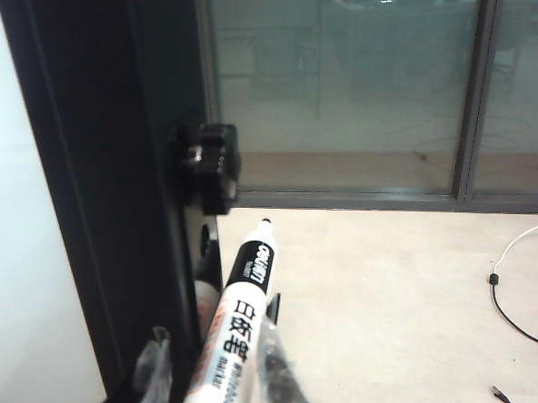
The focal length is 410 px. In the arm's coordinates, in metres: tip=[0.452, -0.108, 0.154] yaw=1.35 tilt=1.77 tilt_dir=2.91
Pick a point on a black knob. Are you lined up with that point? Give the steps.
Black knob: at (207, 166)
Spot straight below the gripper: (215, 370)
Gap right in the picture ≈ 0.000 m
Gap up in the picture ≈ 0.011 m
Picture right, in the arm's axes = (cos(yaw), sin(yaw)) = (cos(1.35), sin(1.35)) = (0.219, 0.976)
Picture up, in the arm's axes = (-sin(yaw), cos(yaw)) = (-0.976, 0.219)
Move = gap right · picture right + gap up · picture up = 0.000 · (0.219, 0.976) + 0.011 · (-0.976, 0.219) = (-0.011, 0.002) m
Goal = tip + move = (0.452, -0.108) + (-0.011, 0.002) = (0.441, -0.106) m
Distance to move = √((-0.011)² + 0.002²) = 0.011 m
Lined up (within 0.02 m)? 0.011 < 0.02, so yes
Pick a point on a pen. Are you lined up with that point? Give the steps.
Pen: at (245, 302)
Spot straight below the gripper: (215, 370)
Gap right in the picture ≈ 0.006 m
Gap up in the picture ≈ 0.026 m
Picture right, in the arm's axes = (cos(yaw), sin(yaw)) = (cos(1.35), sin(1.35)) = (0.219, 0.976)
Picture up, in the arm's axes = (-sin(yaw), cos(yaw)) = (-0.976, 0.219)
Move = gap right · picture right + gap up · picture up = 0.006 · (0.219, 0.976) + 0.026 · (-0.976, 0.219) = (-0.024, 0.012) m
Goal = tip + move = (0.452, -0.108) + (-0.024, 0.012) = (0.428, -0.096) m
Distance to move = √((-0.024)² + 0.012²) = 0.027 m
Lined up (within 0.02 m)? 0.027 ≥ 0.02, so no
